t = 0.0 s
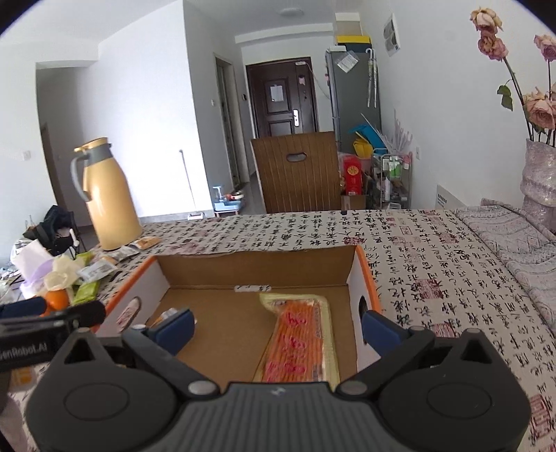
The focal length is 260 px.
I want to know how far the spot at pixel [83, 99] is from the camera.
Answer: I'd say 2.23 m.
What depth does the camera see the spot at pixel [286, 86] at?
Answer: Around 3.89 m.
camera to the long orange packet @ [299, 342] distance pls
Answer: 0.27 m.
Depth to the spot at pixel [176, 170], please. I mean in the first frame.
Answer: Roughly 2.66 m from the viewpoint.
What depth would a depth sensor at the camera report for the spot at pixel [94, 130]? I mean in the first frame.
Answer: The spot at pixel [94, 130] sits about 2.46 m away.
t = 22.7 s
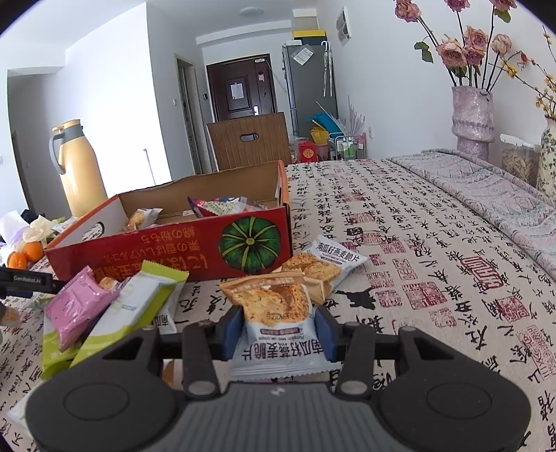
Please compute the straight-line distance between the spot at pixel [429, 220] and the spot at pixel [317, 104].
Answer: My estimate is 2.87 m.
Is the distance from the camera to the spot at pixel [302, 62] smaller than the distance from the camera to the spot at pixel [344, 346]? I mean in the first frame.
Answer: nope
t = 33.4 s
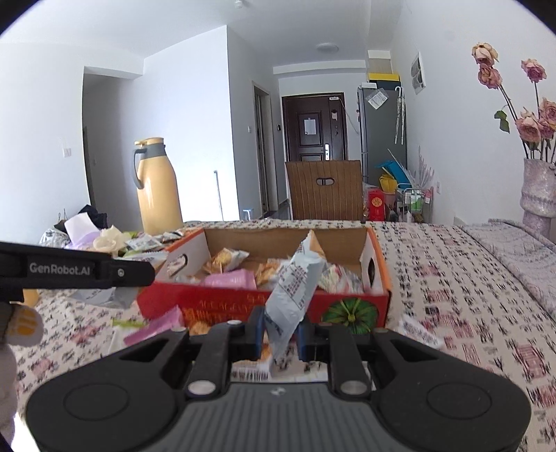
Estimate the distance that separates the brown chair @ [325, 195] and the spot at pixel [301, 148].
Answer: roughly 3.69 m
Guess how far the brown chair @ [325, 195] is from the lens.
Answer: 1.24 m, roughly.
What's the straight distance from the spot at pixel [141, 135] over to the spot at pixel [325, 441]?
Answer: I'd say 3.75 m.
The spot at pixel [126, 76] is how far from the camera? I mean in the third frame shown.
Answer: About 2.42 m from the camera.
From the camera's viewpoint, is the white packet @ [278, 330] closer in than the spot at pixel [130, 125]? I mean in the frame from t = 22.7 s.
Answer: yep
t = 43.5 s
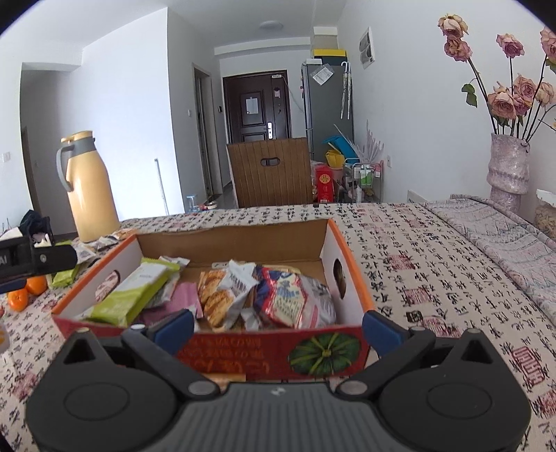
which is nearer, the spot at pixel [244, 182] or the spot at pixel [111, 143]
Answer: That would be the spot at pixel [244, 182].
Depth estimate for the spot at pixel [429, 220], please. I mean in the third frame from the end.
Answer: Roughly 0.31 m from the viewpoint.
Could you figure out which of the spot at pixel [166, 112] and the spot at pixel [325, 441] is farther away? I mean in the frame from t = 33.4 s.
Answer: the spot at pixel [166, 112]
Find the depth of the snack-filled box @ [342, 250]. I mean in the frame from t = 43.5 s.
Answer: Approximately 0.29 m.
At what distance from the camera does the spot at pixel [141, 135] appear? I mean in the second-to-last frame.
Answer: Around 2.88 m.
